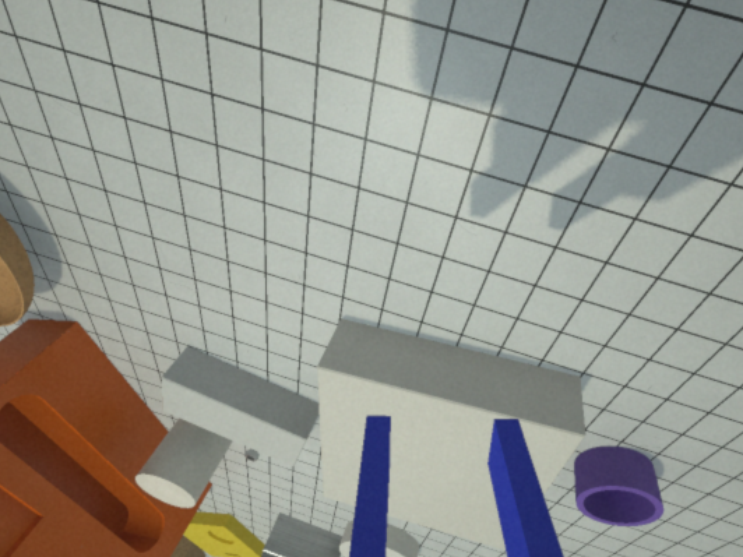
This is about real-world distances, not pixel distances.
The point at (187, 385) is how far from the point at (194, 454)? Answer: 0.070 m
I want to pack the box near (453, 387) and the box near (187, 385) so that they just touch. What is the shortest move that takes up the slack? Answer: 0.012 m
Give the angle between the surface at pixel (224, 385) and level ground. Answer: 90°
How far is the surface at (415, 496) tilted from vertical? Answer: 90°
